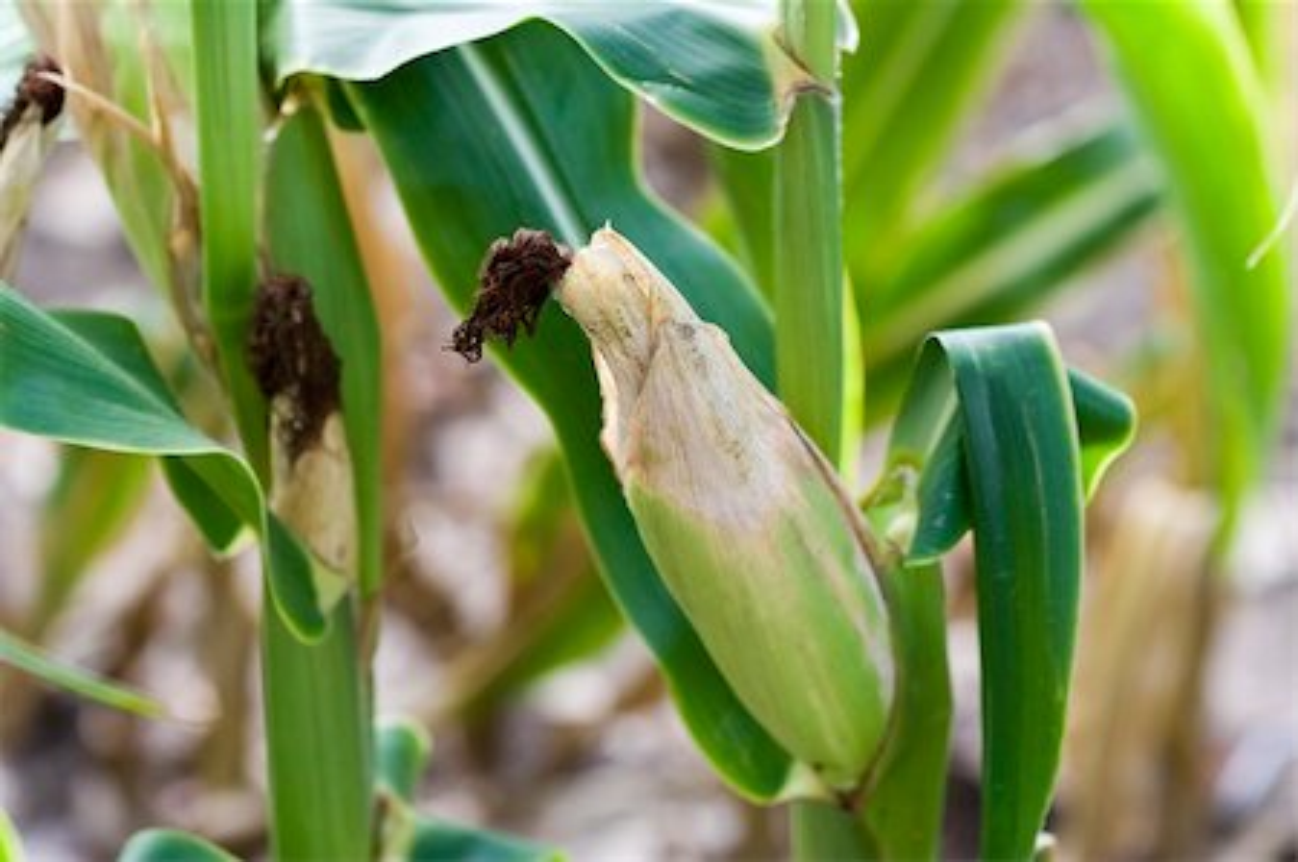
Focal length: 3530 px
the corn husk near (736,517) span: 0.20m
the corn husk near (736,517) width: 0.07m
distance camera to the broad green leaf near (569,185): 1.32m
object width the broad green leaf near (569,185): 0.09m
